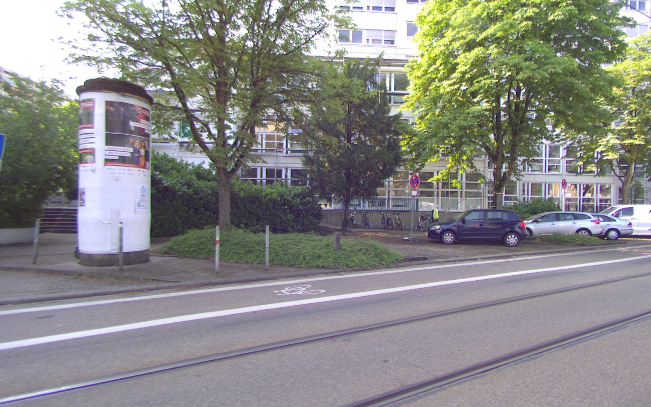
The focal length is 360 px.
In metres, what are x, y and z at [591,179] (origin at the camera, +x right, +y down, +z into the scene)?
(27.50, -2.42, 37.50)

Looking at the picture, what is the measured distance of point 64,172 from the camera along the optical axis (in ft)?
39.5

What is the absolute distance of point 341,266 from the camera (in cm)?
910

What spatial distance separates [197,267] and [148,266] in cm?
111

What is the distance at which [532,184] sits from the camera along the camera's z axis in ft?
122

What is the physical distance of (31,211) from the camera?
11.8 m

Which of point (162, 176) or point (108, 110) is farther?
point (108, 110)

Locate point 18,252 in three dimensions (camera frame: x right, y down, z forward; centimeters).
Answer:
(-818, 126, 963)

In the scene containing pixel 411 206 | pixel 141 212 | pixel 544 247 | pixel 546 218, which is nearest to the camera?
pixel 141 212

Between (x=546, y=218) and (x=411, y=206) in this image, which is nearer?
(x=546, y=218)

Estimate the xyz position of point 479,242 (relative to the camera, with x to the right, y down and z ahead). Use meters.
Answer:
(6.25, 1.52, 14.71)

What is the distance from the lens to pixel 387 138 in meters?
19.2

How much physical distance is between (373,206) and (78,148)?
1779 centimetres

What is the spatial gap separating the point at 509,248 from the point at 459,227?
317 centimetres

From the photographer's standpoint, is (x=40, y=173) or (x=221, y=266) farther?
(x=40, y=173)

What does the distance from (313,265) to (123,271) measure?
4.33 m

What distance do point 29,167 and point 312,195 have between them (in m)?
10.8

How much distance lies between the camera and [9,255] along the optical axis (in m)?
9.02

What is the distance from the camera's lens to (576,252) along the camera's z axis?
12.2 metres

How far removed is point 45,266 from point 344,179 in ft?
39.2

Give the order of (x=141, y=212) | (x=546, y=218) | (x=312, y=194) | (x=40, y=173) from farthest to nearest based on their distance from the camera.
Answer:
(x=546, y=218), (x=312, y=194), (x=40, y=173), (x=141, y=212)

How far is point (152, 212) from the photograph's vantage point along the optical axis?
28.9 feet

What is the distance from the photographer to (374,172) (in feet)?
57.6
